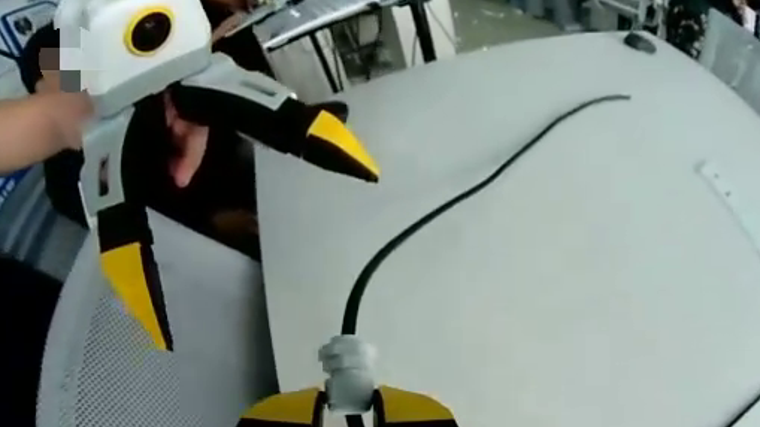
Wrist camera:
width of the gland (cm)? Answer: 1.9
